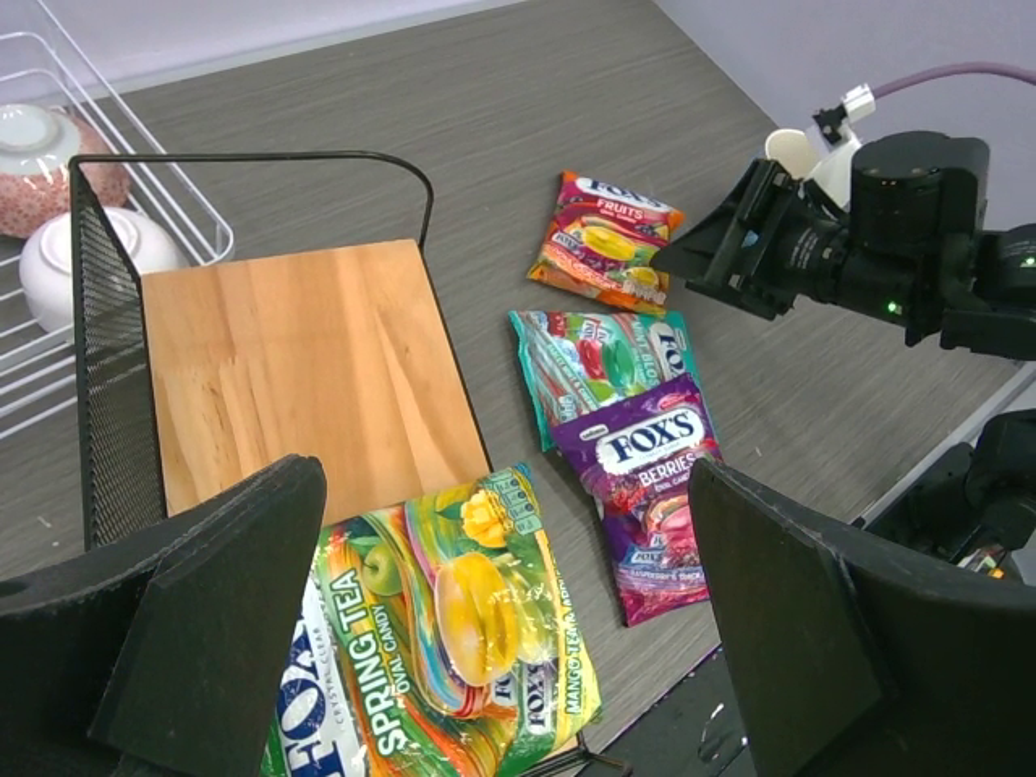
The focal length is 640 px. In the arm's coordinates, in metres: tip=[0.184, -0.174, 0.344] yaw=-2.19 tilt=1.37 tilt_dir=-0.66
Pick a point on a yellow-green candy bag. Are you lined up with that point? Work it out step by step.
Yellow-green candy bag: at (439, 649)
Spot straight below the gripper: (444, 582)
Error right in the image ≈ 0.000 m
Error up in the image ≈ -0.026 m
Image right, in the arm's axes = (cos(yaw), sin(yaw)) = (cos(-2.19), sin(-2.19)) = (-0.580, -0.814)
Image up, in the arm's axes = (-sin(yaw), cos(yaw)) = (0.814, -0.580)
Move = error right · image right + error up · image up = 0.000 · (-0.580, -0.814) + (-0.026) · (0.814, -0.580) = (-0.021, 0.015) m
New position = tip + move = (0.184, -0.174) + (-0.021, 0.015) = (0.163, -0.159) m
Length of the move = √((-0.021)² + 0.015²) = 0.026 m
Lined up (within 0.02 m)? 0.026 ≥ 0.02, so no
